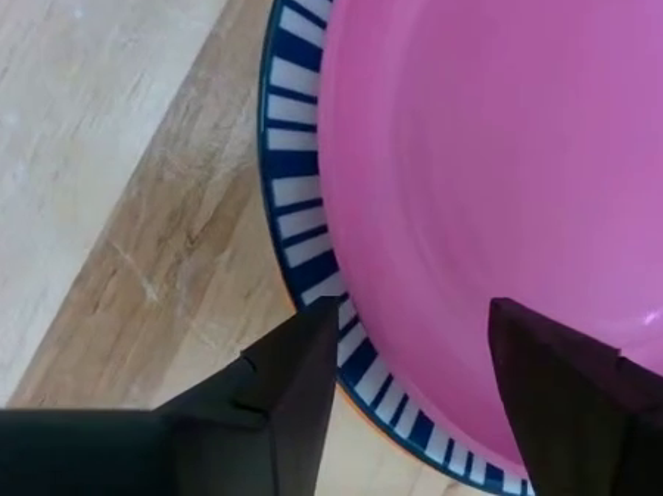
[request] How far the fingers are from the blue-striped plate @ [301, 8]?
[reply] 7.4 cm
